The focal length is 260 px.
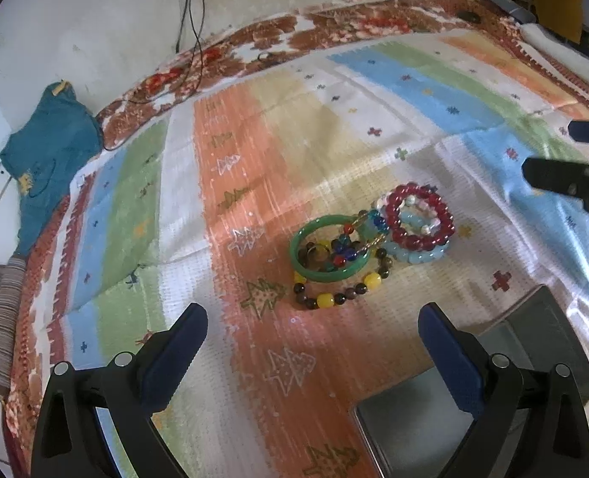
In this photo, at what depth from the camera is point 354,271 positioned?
195 millimetres

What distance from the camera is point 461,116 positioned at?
0.28 metres

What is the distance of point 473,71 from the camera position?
1.152 ft

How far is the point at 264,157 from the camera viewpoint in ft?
1.05

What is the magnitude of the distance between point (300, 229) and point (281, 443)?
0.18 m

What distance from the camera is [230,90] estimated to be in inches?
18.60

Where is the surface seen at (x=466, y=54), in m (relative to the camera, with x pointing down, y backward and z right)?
(-0.443, -0.399, 0.401)

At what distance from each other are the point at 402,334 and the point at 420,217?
0.11 metres

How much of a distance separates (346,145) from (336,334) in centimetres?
21.4

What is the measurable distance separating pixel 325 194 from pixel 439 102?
9.71 inches

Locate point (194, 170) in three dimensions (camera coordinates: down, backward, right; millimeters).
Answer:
(-97, -343, -143)

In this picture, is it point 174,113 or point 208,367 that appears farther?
point 174,113

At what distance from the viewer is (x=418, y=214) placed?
220 millimetres

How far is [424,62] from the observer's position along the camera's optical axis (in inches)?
15.53

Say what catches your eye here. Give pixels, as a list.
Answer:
- bracelets (367, 246)

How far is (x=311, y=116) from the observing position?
0.34 meters

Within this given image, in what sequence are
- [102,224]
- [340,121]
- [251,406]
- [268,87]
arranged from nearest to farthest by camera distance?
[251,406] < [340,121] < [102,224] < [268,87]

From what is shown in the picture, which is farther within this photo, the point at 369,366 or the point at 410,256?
the point at 410,256
